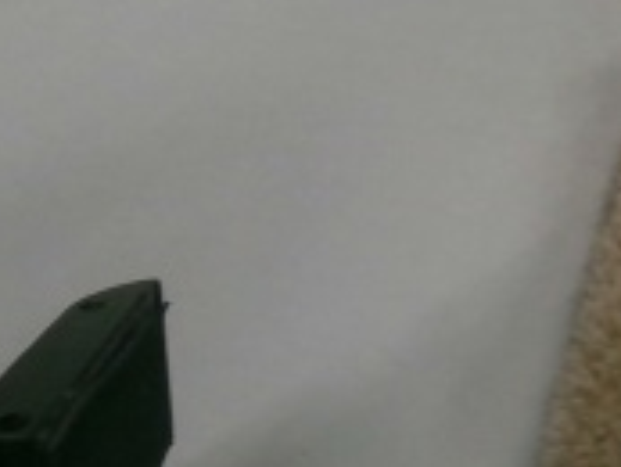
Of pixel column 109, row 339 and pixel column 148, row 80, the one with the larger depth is pixel column 148, row 80.
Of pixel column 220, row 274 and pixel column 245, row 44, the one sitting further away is pixel column 245, row 44.
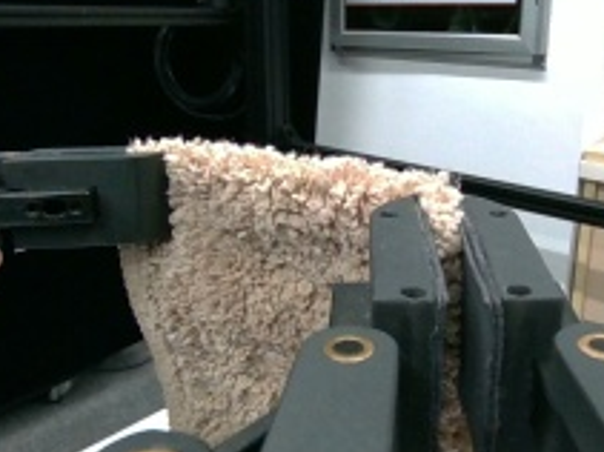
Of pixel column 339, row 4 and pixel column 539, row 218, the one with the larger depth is pixel column 339, row 4.
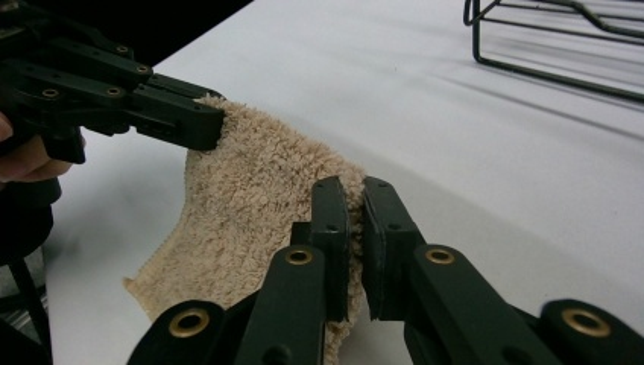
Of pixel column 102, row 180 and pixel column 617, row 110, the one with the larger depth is pixel column 102, row 180.
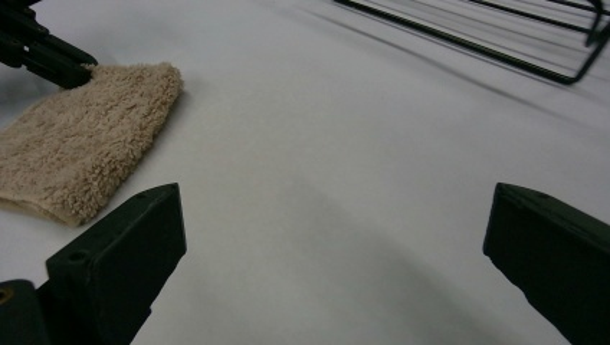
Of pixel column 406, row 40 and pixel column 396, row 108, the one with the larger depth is pixel column 406, row 40.
